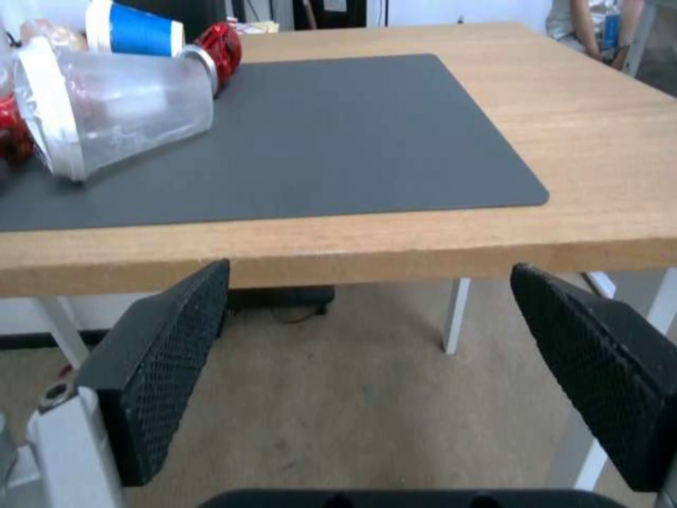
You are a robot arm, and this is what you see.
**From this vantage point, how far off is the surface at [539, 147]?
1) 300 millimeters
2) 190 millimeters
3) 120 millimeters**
1

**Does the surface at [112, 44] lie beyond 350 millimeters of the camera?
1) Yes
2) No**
1

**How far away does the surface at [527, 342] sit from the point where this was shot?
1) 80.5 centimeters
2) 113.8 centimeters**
2

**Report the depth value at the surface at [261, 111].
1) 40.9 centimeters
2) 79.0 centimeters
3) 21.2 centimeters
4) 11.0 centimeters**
1

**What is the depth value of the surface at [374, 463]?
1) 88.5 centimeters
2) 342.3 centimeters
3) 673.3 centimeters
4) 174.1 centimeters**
1

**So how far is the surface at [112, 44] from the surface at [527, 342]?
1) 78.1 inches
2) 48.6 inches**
2

